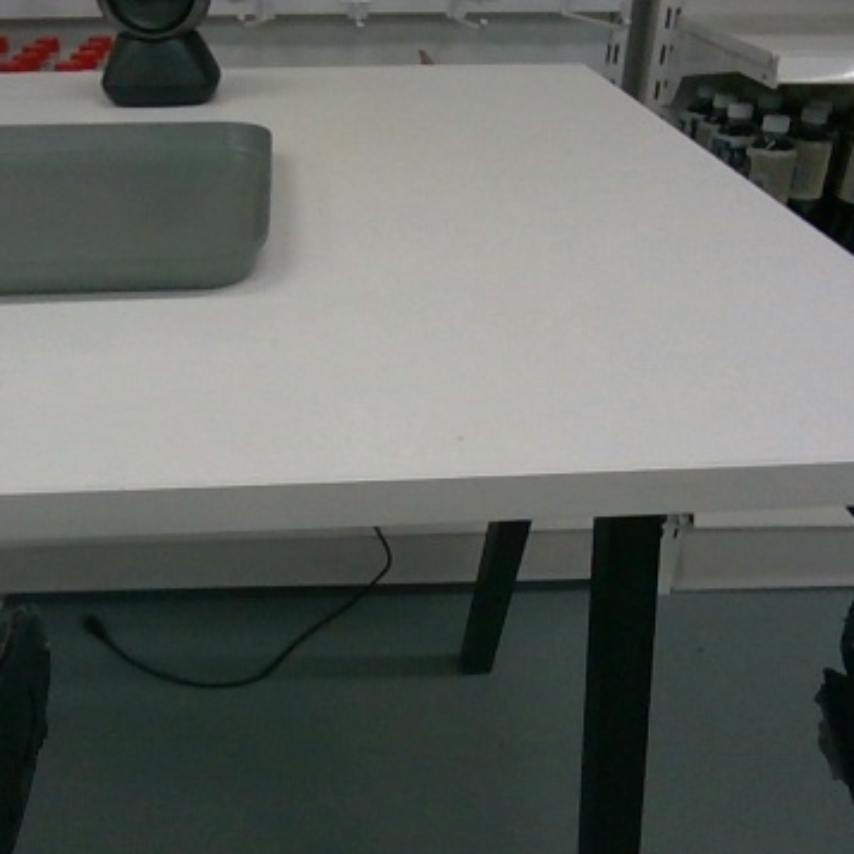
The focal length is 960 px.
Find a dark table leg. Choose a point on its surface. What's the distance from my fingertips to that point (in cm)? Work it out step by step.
Where the fingertips would meet: pixel (437, 629), depth ≈ 10.1 cm
Dark table leg: pixel (627, 544), depth ≈ 57.4 cm
Ahead = object depth - fingertip depth = 57.4 - 10.1 = 47.3 cm
Right of the fingertips ≈ 15.6 cm
Down from the fingertips ≈ 5.6 cm
Distance = √(ahead² + right² + down²) = √(47.3² + 15.6² + 5.6²) = 50.1 cm
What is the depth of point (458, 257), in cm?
51.3
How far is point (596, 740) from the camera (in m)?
0.686
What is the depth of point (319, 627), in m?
1.343
